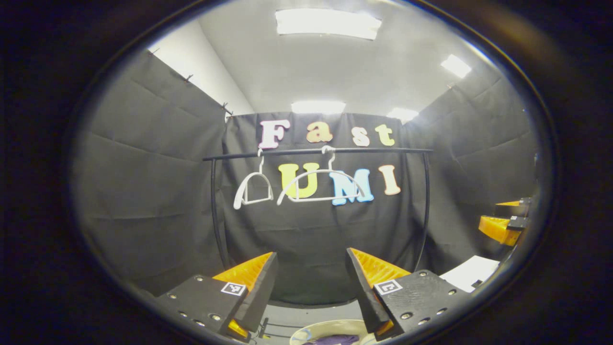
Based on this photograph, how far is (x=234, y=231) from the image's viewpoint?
1004 mm

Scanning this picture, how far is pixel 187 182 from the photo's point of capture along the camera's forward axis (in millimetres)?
793

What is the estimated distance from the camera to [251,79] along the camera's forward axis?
6.388 ft

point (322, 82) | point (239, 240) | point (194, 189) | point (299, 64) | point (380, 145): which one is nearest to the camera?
point (194, 189)

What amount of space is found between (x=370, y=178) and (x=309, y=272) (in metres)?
0.957

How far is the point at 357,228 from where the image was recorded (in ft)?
3.371

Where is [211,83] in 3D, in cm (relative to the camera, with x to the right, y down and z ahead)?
(-106.2, -116.7, 118.4)

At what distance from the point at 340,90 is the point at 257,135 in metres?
2.028

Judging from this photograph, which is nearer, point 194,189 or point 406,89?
point 194,189

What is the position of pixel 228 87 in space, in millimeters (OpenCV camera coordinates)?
(-1050, -1322, 1559)

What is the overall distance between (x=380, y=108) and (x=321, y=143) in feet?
7.980

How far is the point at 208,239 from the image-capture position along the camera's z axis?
846mm

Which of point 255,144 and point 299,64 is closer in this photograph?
point 255,144

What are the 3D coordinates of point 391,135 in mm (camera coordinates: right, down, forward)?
(814, -417, 1264)

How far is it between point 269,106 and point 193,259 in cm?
318.3

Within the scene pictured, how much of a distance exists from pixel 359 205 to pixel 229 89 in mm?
2197

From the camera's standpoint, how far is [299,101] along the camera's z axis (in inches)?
110.50

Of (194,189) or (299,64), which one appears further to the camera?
(299,64)

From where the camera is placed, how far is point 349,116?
1.316 metres

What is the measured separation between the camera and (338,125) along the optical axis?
1.288 meters

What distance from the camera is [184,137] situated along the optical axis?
773mm

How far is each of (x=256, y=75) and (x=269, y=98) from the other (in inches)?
30.06

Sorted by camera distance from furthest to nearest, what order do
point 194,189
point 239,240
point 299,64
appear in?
point 299,64 > point 239,240 > point 194,189
